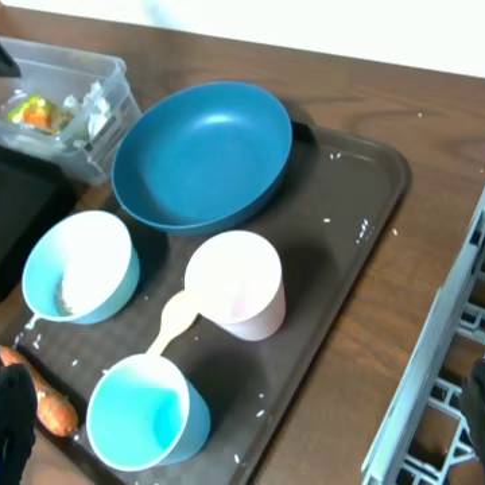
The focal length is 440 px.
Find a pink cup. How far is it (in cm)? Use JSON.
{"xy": [235, 284], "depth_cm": 35.2}
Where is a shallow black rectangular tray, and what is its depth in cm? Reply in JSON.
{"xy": [321, 221], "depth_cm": 43.9}
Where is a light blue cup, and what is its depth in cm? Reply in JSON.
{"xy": [88, 240], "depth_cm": 47.7}
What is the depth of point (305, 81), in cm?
55.0
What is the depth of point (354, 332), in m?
0.379
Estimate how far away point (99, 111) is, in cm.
49.4
